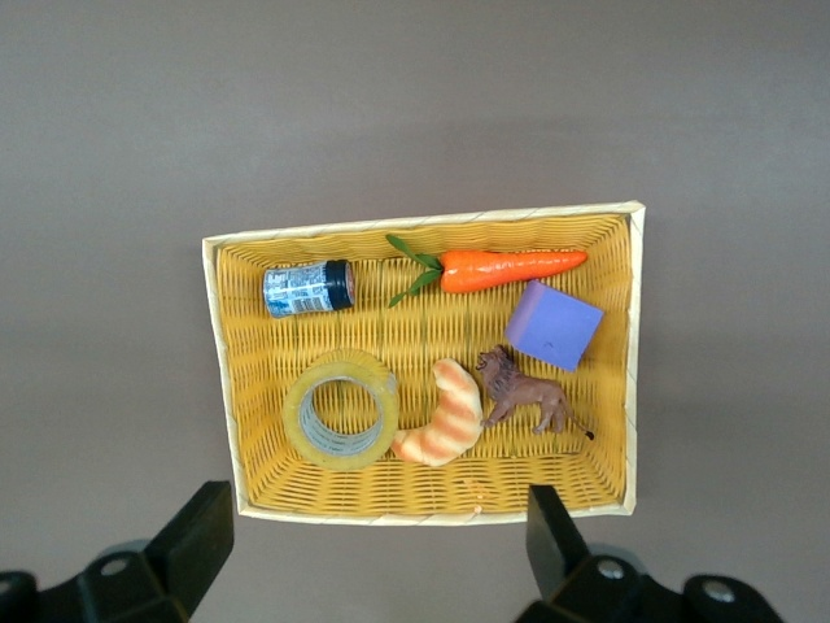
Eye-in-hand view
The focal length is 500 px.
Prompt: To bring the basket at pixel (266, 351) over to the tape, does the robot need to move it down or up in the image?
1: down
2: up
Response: 1

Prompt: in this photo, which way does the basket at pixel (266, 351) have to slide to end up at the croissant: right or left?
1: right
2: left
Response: 1

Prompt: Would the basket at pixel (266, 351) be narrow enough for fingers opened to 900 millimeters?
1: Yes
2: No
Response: 1

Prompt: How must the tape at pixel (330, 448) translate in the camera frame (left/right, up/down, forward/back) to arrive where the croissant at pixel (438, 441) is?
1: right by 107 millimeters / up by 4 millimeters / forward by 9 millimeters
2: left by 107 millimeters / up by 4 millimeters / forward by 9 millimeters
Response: 1

